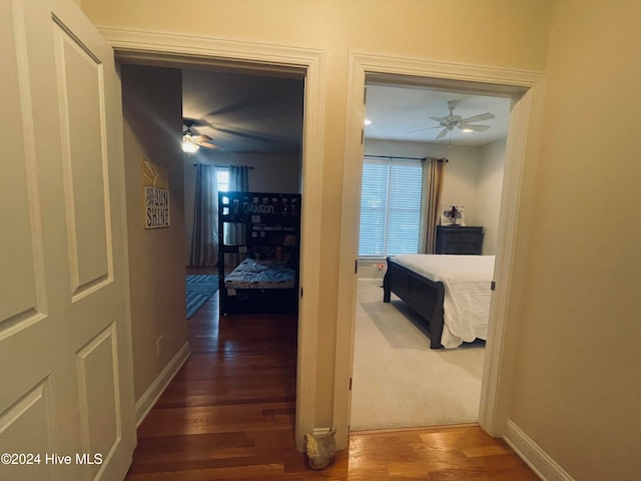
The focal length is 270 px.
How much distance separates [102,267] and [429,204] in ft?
16.9

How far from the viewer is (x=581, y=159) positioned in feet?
4.13

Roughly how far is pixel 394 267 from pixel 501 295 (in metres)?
2.33

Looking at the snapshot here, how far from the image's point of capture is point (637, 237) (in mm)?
1049

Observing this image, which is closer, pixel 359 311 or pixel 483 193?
pixel 359 311

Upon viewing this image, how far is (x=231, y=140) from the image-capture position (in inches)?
198

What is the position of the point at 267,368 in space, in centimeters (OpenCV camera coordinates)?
(-45, 110, 231)

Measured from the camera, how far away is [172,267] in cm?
216

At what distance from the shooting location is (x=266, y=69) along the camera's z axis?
4.28 ft

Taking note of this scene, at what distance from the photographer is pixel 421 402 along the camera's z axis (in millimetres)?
1943

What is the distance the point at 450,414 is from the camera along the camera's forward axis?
6.02ft

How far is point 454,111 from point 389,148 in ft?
5.31

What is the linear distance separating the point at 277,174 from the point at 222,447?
18.3 feet

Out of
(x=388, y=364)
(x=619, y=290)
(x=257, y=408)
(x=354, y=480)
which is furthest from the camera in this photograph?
(x=388, y=364)

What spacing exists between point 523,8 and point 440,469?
2.45m

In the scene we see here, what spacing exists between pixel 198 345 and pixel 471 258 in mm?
3574

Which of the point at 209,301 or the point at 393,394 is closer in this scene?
the point at 393,394

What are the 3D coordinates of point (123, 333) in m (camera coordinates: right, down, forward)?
(-0.95, 0.45, 1.29)

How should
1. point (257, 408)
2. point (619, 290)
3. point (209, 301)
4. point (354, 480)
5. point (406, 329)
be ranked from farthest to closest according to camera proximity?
point (209, 301) > point (406, 329) > point (257, 408) > point (354, 480) > point (619, 290)

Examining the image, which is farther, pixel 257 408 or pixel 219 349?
pixel 219 349

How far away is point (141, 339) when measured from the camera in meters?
1.71

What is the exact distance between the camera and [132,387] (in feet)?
4.55

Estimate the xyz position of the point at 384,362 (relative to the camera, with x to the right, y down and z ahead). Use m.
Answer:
(0.58, 1.12, 2.46)
